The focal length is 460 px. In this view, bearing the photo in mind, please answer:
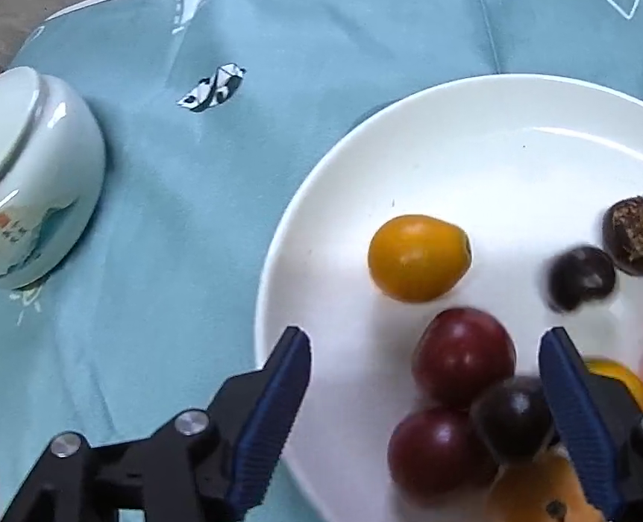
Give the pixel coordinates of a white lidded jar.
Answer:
(13, 180)

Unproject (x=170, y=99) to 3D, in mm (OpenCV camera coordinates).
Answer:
(-108, -106, 289)

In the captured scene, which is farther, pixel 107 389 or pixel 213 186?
pixel 213 186

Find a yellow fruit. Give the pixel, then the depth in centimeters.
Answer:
(418, 258), 17.5 centimeters

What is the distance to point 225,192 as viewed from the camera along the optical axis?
0.808ft

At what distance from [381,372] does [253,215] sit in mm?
104

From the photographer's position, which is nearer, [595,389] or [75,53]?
[595,389]

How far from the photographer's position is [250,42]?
297 mm

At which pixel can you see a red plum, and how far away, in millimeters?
[462,356], 152 millimeters

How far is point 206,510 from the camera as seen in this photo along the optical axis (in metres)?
0.066

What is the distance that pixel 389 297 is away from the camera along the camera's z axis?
187 mm

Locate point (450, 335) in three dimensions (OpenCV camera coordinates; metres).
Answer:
(0.045, 0.027, 0.157)

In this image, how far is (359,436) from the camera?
0.576ft

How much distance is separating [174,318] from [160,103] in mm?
154

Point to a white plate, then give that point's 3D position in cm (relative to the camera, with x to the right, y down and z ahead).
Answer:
(498,131), at (9.0, -6.7, 21.6)

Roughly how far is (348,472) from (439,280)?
0.084 metres

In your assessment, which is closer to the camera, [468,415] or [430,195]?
[468,415]

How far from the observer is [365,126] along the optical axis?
8.34 inches

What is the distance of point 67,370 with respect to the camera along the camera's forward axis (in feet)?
0.720

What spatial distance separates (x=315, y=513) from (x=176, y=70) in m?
0.292

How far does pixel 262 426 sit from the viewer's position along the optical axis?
0.287ft

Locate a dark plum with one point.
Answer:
(513, 418)
